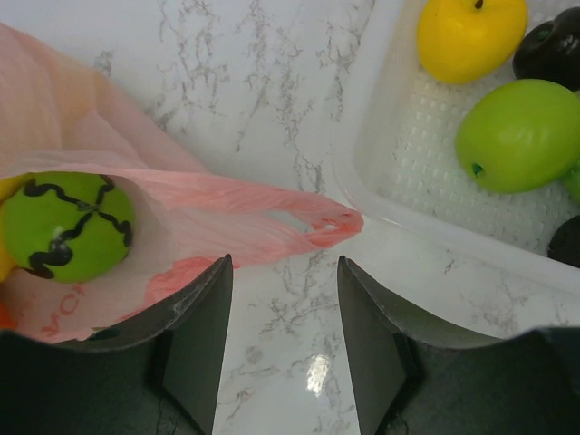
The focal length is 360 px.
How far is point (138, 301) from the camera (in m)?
0.26
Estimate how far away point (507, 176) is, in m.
0.24
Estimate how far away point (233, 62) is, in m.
0.33
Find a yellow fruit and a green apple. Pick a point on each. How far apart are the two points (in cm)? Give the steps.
Yellow fruit: pixel (466, 36), depth ≈ 26.0 cm
Green apple: pixel (518, 138), depth ≈ 23.1 cm
Offset in the image plane ≈ 8.4 cm
Depth offset = 26.0 − 23.1 = 2.9 cm
Distance = √(offset in the image plane² + depth offset²) = √(8.4² + 2.9²) = 8.9 cm
